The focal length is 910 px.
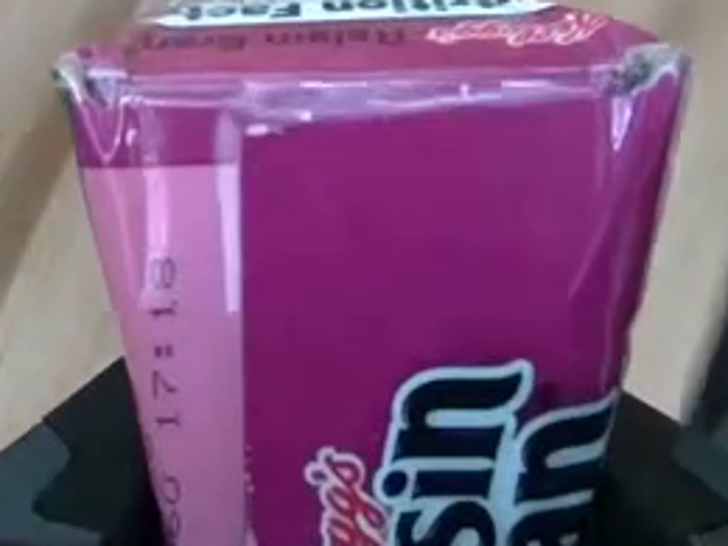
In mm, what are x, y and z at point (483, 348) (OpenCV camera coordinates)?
(8, 5, 62)

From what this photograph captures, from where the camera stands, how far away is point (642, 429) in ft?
0.257

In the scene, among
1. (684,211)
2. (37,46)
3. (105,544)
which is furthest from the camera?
(684,211)

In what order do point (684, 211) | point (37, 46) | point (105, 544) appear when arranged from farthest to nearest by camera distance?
point (684, 211) → point (37, 46) → point (105, 544)

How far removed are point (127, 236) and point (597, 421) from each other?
35mm

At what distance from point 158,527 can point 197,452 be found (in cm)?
1.1

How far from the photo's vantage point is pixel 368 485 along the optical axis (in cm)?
6.4

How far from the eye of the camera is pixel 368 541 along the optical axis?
0.065 meters

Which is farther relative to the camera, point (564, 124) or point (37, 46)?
point (37, 46)

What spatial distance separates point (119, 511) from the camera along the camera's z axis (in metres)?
0.061

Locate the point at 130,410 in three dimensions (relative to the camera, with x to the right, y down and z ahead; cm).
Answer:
(-2.0, 1.1, 7.6)

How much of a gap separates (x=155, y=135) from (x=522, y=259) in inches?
0.99

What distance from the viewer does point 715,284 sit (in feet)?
1.531

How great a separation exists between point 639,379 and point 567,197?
412 mm

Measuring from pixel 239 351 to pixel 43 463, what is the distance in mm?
18

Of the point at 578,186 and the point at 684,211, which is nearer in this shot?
the point at 578,186

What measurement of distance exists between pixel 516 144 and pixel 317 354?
1.9 cm

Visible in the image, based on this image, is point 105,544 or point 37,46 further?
point 37,46

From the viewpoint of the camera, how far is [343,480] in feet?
0.208

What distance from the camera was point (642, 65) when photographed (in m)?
0.060

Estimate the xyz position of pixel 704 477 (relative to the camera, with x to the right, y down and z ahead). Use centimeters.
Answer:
(2.4, 1.5, 7.1)

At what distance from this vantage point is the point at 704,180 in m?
0.456

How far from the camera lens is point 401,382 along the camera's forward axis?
0.062m
